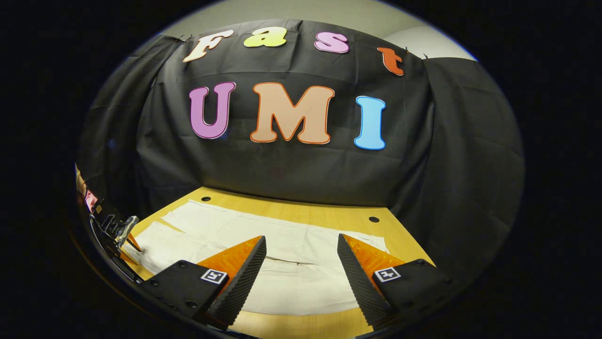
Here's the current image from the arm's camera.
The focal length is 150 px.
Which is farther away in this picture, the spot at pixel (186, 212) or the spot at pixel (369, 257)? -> spot at pixel (186, 212)
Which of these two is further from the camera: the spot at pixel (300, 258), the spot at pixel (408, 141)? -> spot at pixel (408, 141)
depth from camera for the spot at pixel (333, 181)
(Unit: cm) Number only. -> 67.9
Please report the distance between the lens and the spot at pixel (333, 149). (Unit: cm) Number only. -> 62.8
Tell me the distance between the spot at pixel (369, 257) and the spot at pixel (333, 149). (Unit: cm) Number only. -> 56.9
